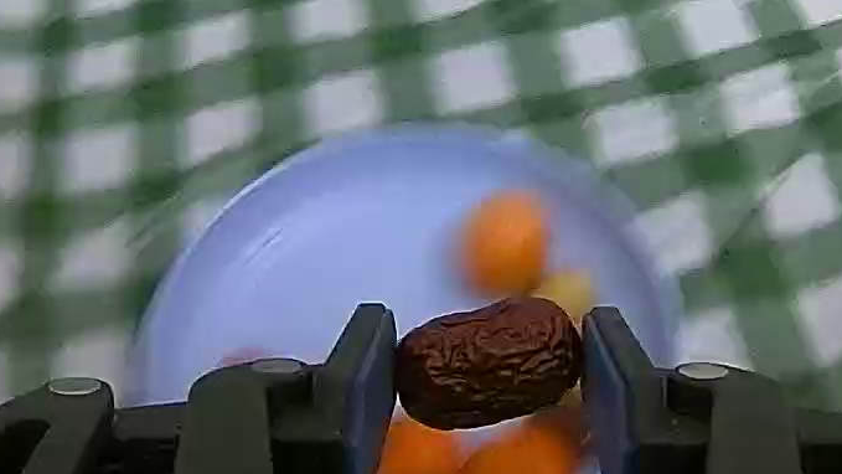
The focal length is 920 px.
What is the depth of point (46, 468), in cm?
7.5
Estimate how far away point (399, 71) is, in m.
0.441
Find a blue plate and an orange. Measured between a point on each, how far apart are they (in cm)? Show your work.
Blue plate: at (358, 219), depth ≈ 38.1 cm
Orange: at (504, 247), depth ≈ 34.8 cm
Offset across the image ≈ 6.1 cm
Depth offset = 38.1 − 34.8 = 3.3 cm
Total distance = √(offset across the image² + depth offset²) = √(6.1² + 3.3²) = 6.9 cm
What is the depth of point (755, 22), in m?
0.442
